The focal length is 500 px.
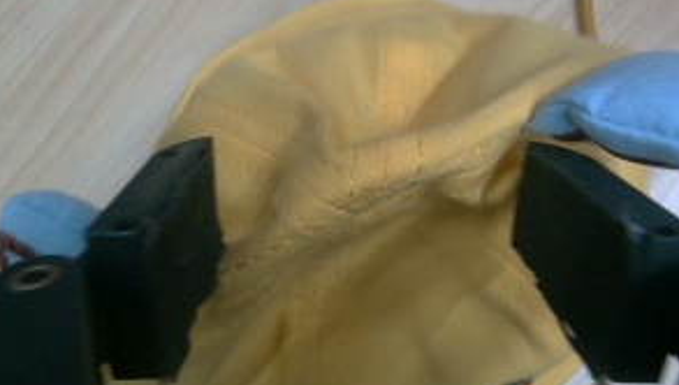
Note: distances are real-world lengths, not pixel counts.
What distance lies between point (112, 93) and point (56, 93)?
2.8cm

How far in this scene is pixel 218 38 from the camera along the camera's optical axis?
0.231 m

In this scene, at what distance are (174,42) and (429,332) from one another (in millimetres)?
190

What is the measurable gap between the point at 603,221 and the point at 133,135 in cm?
20.6

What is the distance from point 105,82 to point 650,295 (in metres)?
0.233

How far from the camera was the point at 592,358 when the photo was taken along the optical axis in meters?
0.077

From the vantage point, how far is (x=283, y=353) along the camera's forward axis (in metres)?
0.106

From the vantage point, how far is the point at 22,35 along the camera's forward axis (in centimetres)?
23.9

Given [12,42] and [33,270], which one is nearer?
[33,270]

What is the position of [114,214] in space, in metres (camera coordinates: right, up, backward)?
(-0.033, -0.003, -0.073)

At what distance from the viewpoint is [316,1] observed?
0.755 ft

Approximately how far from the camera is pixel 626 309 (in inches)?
2.80

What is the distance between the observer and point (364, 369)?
105mm

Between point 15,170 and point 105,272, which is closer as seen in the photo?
point 105,272

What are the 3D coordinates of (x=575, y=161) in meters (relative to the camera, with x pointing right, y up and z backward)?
(0.042, 0.006, -0.091)

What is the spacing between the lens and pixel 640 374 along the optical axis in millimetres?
74
